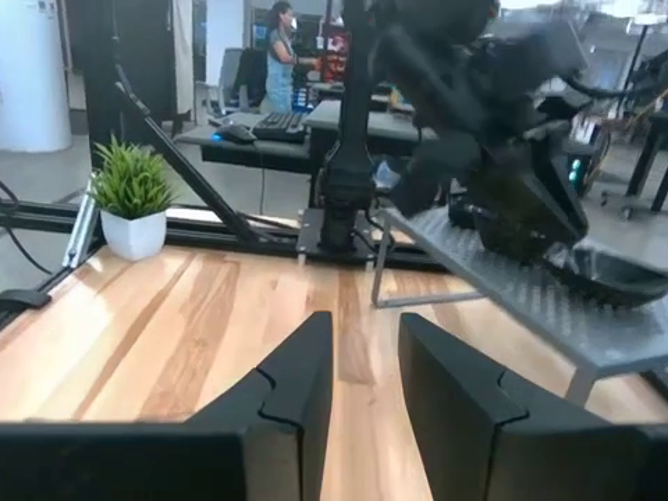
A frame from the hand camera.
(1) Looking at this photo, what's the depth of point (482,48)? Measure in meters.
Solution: The camera is 0.308 meters from point (482,48).
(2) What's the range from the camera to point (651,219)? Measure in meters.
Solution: 4.232 meters, roughly.
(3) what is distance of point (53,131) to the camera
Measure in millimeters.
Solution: Roughly 3718 millimeters from the viewpoint.
